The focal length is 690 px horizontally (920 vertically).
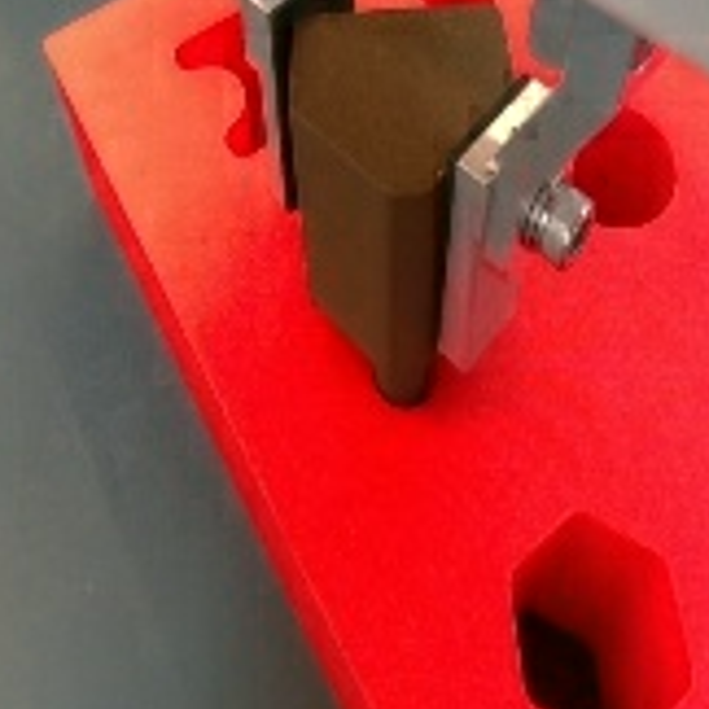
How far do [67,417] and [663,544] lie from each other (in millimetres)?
164

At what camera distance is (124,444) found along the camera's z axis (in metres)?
0.201

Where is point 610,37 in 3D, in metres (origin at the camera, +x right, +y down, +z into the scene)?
(0.036, -0.033, 0.096)

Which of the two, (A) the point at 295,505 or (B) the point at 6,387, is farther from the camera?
(B) the point at 6,387

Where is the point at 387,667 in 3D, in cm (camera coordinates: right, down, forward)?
(0.6, 4.4, 12.6)

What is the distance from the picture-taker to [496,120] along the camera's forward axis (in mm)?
117

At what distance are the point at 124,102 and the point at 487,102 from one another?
113mm

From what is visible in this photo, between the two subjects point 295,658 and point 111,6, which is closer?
point 295,658

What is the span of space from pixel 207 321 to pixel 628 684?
116 millimetres

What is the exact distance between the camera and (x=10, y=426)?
203 mm

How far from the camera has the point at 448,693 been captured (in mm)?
125

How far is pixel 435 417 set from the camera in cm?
14.9

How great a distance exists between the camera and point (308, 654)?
0.176 m

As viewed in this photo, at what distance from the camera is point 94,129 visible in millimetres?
186

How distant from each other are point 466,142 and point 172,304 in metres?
0.078

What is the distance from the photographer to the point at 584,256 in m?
0.168

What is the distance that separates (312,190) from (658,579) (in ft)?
0.299

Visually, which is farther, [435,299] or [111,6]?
[111,6]

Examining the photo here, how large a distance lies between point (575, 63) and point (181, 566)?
0.454 ft

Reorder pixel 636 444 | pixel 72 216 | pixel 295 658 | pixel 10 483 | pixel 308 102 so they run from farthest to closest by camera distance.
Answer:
pixel 72 216
pixel 10 483
pixel 295 658
pixel 636 444
pixel 308 102

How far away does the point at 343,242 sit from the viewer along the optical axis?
0.438 feet

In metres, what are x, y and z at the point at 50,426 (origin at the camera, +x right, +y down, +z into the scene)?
(-0.091, 0.016, 0.203)

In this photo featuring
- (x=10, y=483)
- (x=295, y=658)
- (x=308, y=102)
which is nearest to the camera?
(x=308, y=102)
